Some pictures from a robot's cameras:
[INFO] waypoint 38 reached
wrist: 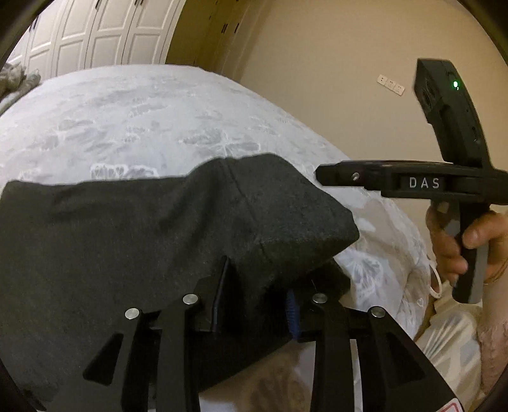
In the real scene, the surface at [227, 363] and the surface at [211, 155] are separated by 10.0 inches, point to point.
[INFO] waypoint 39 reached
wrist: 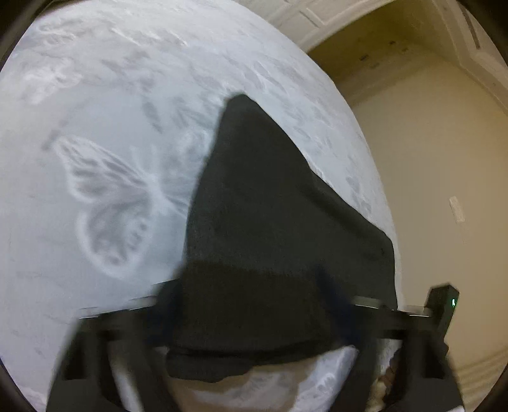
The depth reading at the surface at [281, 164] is 7.9 inches.
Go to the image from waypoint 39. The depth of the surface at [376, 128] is 73.2 inches.
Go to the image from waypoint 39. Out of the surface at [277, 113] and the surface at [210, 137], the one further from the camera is the surface at [277, 113].
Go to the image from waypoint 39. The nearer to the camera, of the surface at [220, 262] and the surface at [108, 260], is the surface at [108, 260].
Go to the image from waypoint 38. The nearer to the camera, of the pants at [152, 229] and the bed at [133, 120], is the pants.
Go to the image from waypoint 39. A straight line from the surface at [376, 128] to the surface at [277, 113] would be 89.8 inches long.
